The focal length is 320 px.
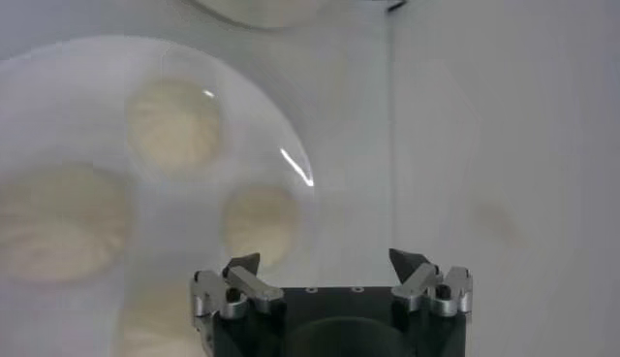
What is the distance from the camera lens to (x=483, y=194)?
0.399m

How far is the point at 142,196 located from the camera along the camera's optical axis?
272 millimetres

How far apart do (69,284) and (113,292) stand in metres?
0.031

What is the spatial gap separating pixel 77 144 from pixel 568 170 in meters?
0.464

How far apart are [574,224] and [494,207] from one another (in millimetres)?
79

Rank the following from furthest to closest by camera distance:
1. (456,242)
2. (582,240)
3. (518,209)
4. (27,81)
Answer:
(456,242), (518,209), (582,240), (27,81)

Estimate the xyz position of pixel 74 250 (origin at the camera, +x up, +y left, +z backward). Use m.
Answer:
(-0.050, 0.179, -0.237)

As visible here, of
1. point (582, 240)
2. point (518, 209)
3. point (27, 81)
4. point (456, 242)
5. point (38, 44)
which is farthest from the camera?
point (456, 242)

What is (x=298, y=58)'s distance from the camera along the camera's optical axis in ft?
1.328

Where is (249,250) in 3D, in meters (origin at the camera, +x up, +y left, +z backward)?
(-0.068, 0.065, -0.328)

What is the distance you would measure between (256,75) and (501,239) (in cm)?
34.6

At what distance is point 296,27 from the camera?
1.345 ft

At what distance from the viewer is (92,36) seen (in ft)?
0.869

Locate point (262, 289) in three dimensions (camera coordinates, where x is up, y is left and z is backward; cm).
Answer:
(-5.2, 2.5, -15.7)

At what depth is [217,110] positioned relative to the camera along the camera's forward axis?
0.316 meters

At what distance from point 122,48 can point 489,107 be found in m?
0.408

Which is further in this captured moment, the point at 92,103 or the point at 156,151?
the point at 156,151

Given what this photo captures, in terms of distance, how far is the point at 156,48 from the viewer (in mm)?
270

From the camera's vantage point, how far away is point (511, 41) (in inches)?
15.48

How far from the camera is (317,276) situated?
37.8 centimetres

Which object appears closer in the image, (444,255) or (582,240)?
(582,240)

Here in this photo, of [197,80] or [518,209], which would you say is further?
[518,209]

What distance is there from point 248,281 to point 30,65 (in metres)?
0.216
